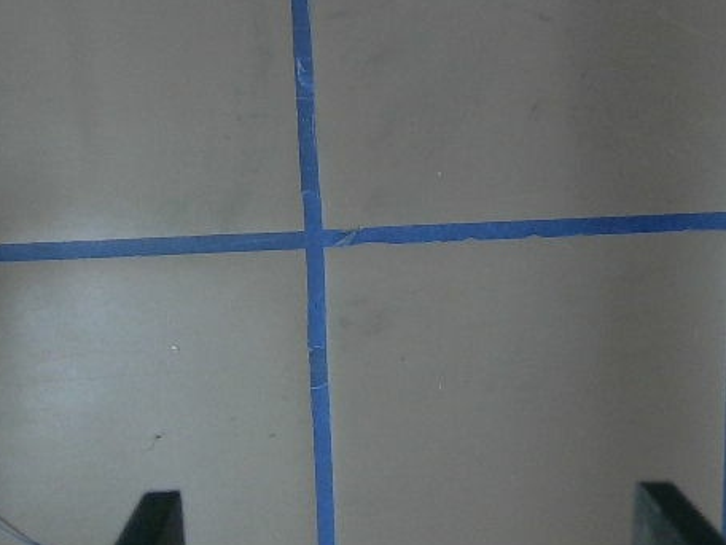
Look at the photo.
I need the actual distance from the spot at 559,45 to the spot at 304,482, not the on-screen one. (Unit: cm) 28.5
Work out how far the spot at 174,338 is from the camera's viewpoint. (Unit: cm) 41.9
For this image, determine the depth of the spot at 172,230. (Unit: cm) 40.8
How far is the spot at 691,75 from me, looking through this camera in cm? 40.4
Estimate how far from the lens the spot at 236,488 is. (Unit: cm) 43.6
depth from camera for the spot at 559,45
(Unit: cm) 39.9
